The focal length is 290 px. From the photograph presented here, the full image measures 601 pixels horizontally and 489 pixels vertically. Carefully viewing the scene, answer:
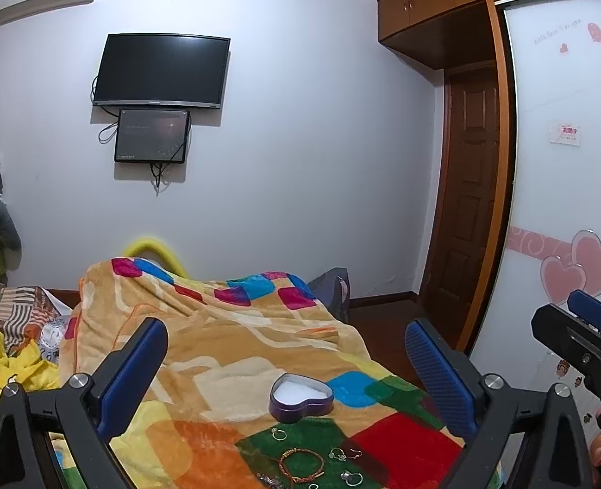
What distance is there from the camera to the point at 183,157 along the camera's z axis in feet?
4.37

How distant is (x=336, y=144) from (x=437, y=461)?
172.2 cm

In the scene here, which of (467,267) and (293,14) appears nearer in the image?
(293,14)

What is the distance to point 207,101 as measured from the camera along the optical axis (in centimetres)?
130.1

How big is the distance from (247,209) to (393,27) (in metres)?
1.62

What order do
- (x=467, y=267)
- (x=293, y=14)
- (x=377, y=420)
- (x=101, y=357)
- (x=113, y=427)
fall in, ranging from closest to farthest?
(x=113, y=427), (x=377, y=420), (x=101, y=357), (x=293, y=14), (x=467, y=267)

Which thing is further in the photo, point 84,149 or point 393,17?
point 393,17

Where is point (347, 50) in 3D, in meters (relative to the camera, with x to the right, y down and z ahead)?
(0.338, -1.304, 1.584)

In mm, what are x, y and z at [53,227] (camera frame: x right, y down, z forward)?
(-1392, -87, 1155)

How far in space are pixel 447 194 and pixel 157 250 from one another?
2.05 meters

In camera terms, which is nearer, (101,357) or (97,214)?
(101,357)

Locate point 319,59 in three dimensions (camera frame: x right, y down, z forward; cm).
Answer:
(13.6, -117.0, 153.1)

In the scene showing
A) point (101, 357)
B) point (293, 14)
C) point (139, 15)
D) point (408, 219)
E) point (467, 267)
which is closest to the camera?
point (101, 357)

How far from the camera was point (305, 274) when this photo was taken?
6.136 feet

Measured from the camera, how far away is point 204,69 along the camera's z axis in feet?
4.07

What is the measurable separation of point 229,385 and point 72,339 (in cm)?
45.1

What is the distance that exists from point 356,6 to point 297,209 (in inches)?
62.91

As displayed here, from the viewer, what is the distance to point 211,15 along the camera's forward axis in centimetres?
120.6

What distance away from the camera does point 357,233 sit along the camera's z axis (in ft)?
6.42

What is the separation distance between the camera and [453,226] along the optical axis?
1.95 metres

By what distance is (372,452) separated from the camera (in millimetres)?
304

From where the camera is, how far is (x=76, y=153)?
1127mm

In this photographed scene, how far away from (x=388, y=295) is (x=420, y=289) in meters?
0.30
